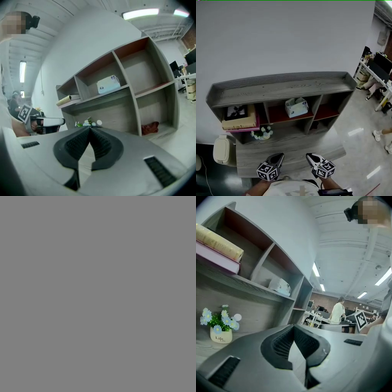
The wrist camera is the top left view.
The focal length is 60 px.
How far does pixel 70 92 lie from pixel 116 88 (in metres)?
0.50

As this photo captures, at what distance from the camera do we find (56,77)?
74.8 centimetres

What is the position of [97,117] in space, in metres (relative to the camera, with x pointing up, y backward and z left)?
(-0.178, -0.518, 0.007)

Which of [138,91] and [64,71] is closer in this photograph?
[138,91]

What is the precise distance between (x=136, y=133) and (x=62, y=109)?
2.288 ft

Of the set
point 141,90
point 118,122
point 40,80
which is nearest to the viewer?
point 141,90

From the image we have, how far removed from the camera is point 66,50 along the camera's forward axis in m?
0.60

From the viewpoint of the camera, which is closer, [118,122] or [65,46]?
[118,122]

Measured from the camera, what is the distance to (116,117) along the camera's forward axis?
449mm

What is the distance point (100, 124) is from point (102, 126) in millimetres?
28

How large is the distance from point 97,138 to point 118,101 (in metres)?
0.38

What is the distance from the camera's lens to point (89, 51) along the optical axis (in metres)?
0.47

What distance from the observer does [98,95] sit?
49.1 centimetres

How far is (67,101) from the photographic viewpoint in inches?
16.44

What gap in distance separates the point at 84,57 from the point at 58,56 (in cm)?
61.8

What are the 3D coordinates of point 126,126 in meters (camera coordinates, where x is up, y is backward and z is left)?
(-0.230, -0.423, -0.229)

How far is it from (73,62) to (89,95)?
450 millimetres

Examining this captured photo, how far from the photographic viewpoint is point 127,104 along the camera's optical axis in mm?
405

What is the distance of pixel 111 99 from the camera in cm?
44.0

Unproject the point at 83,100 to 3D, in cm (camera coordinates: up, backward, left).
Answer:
(-1.8, -40.3, 10.8)

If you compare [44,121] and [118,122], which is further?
[118,122]

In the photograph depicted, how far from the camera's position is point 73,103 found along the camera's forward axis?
40.7 centimetres

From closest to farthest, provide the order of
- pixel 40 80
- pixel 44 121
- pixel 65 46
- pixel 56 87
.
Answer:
1. pixel 44 121
2. pixel 56 87
3. pixel 65 46
4. pixel 40 80
